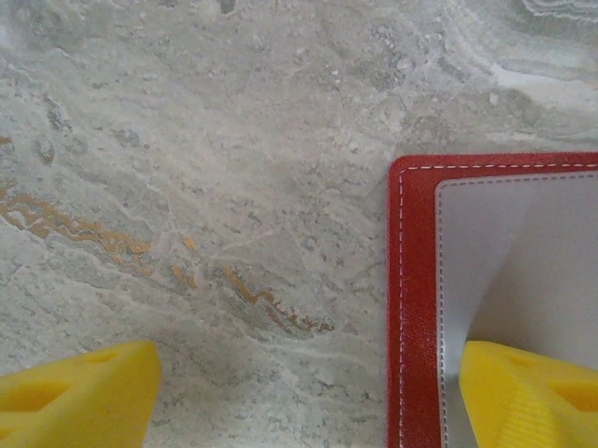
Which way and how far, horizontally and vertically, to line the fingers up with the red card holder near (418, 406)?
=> Right: 0.03 metres, down: 0.01 metres
